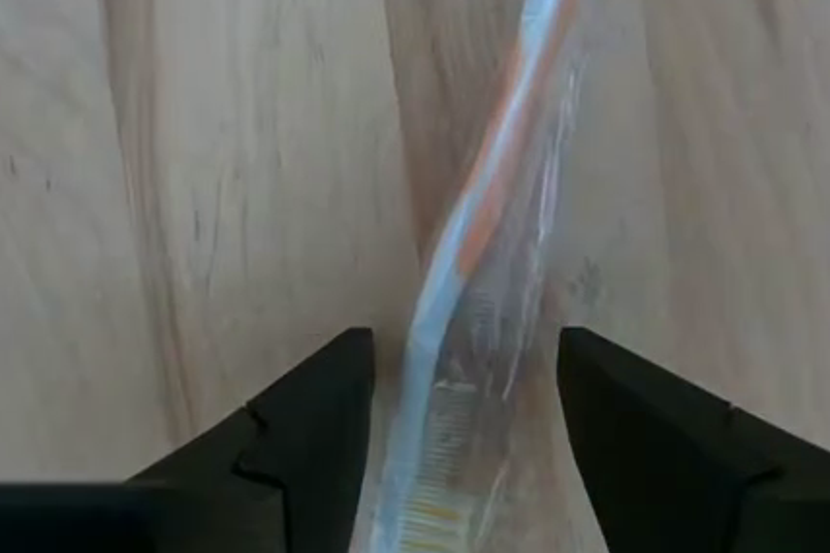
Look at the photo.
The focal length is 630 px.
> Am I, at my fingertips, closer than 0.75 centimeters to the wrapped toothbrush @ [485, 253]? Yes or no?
No.
